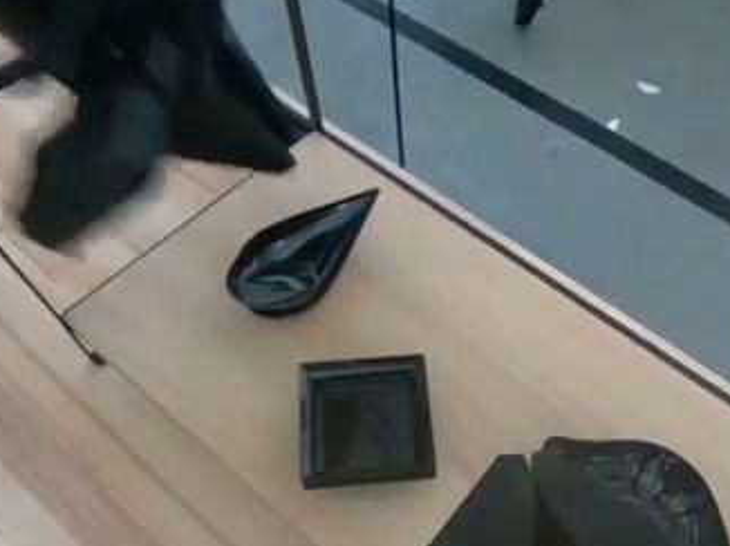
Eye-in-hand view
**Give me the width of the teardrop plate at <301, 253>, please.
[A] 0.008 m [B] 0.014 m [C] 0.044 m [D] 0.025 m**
[C]

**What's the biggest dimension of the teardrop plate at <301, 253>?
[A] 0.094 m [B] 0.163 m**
[A]

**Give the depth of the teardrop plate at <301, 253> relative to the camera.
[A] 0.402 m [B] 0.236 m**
[A]

